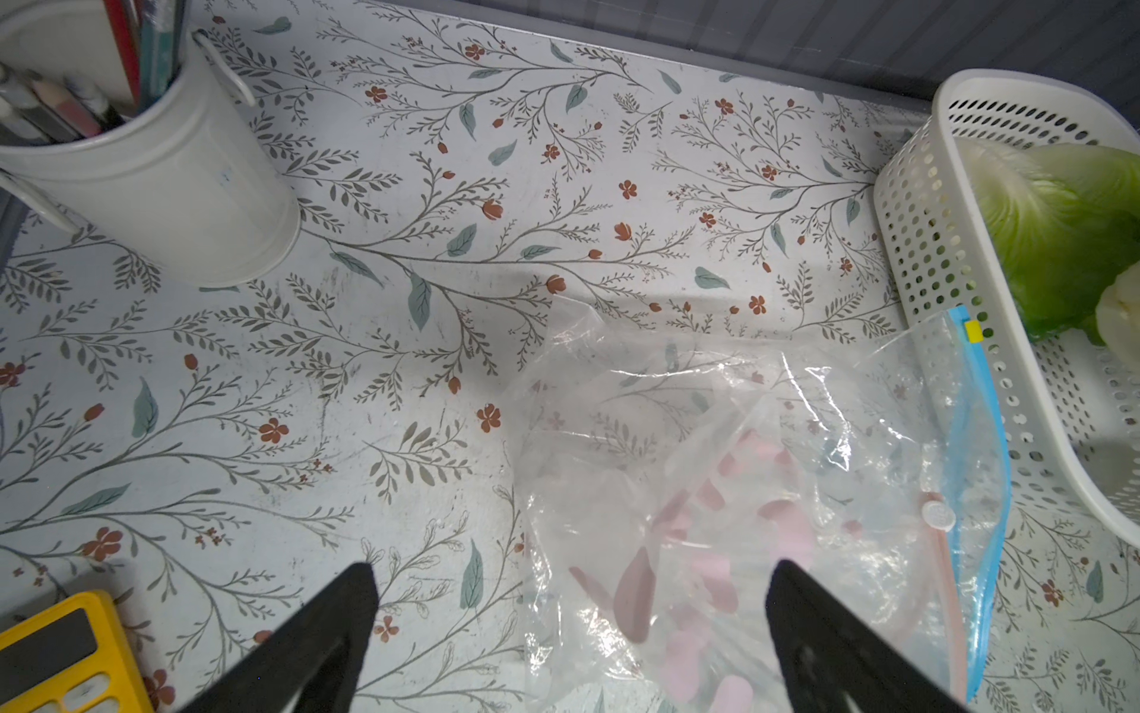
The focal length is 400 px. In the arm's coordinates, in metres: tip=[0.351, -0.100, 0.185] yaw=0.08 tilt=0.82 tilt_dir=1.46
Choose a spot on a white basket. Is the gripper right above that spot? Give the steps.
White basket: at (1042, 392)
Going straight down, the gripper lands at: (517, 533)
Error right in the picture ≈ 0.325 m
Error up in the picture ≈ 0.077 m
Picture right, in the arm's axes = (cos(yaw), sin(yaw)) = (cos(0.08), sin(0.08)) = (0.997, 0.080)
Picture up, in the arm's axes = (-sin(yaw), cos(yaw)) = (-0.080, 0.997)
Move = error right × picture right + error up × picture up = 0.325 × (0.997, 0.080) + 0.077 × (-0.080, 0.997) = (0.318, 0.103) m
Target = tip + move = (0.351, -0.100) + (0.318, 0.103) = (0.669, 0.003) m
Distance to move = √(0.318² + 0.103²) = 0.334 m
Lined up (within 0.02 m)? 0.334 ≥ 0.02, so no
